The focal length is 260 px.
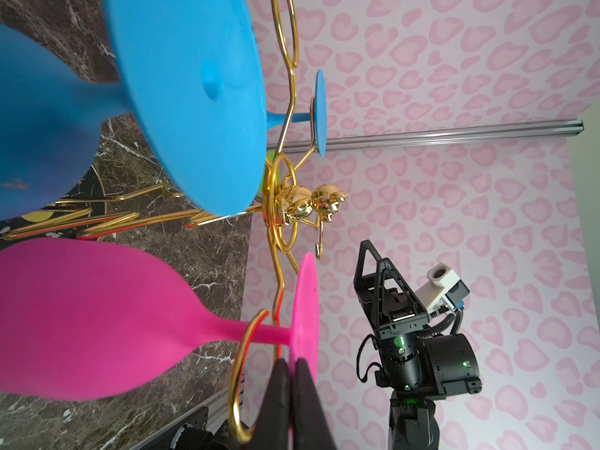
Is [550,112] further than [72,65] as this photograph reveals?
Yes

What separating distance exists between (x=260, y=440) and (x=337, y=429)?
84.0cm

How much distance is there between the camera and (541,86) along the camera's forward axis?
66.8 cm

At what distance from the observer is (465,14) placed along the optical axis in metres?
0.518

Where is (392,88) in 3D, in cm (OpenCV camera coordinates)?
(24.1, -33.6, 68.9)

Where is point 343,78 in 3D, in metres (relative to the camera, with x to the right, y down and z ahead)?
(0.110, -0.349, 0.661)

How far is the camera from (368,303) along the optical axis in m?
0.401

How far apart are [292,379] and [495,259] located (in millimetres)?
876

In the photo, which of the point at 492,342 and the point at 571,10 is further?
the point at 492,342

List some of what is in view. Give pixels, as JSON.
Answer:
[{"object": "pink foot disc", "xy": [305, 311]}]

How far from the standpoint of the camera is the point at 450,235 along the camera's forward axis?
2.603 feet

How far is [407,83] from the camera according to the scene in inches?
26.38

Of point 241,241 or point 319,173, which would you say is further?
point 319,173

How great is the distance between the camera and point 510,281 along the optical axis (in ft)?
2.419

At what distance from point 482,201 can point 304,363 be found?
0.899 m

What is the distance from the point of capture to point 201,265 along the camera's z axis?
57.3 centimetres

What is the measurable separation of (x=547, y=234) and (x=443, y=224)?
0.847 ft

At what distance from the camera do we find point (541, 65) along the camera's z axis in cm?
61.6
